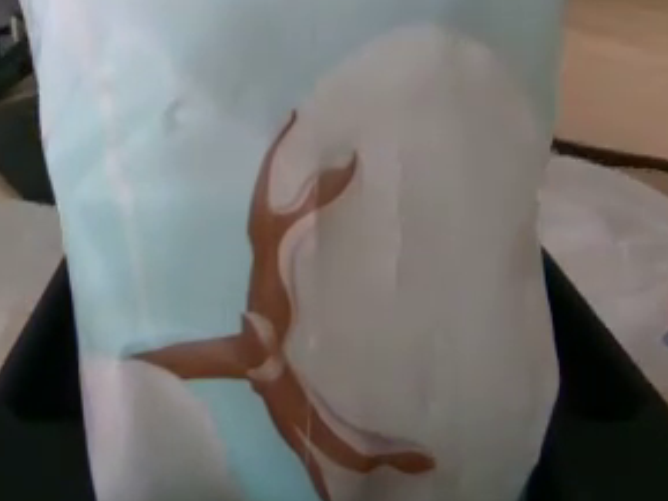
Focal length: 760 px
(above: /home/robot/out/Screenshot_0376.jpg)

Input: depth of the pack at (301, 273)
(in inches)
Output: 2.7 in, roughly.
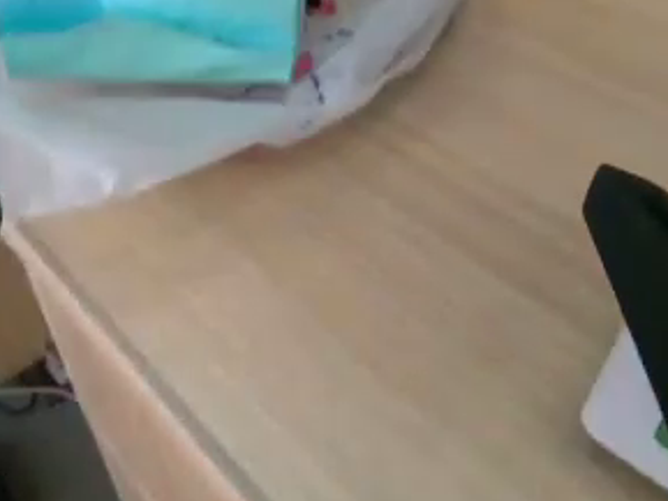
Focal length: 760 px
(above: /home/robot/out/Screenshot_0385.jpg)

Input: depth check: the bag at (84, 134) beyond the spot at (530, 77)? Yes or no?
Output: no
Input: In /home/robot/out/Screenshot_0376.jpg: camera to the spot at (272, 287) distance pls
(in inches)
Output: It's roughly 2.7 in from the lens.
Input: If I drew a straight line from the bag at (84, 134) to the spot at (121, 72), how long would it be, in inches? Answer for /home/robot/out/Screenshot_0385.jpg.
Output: 1.3 in or so.
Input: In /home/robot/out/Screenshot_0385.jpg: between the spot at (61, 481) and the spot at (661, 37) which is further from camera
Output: It's the spot at (61, 481).
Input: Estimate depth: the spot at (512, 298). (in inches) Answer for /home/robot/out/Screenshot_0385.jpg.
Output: Its depth is about 9.3 in.
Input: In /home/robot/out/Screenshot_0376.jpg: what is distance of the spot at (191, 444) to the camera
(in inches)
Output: Depth: 2.7 in.
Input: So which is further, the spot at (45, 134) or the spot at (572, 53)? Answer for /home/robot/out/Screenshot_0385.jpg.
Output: I think the spot at (572, 53).
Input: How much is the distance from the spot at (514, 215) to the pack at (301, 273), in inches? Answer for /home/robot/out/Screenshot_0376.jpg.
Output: My estimate is 0.9 in.
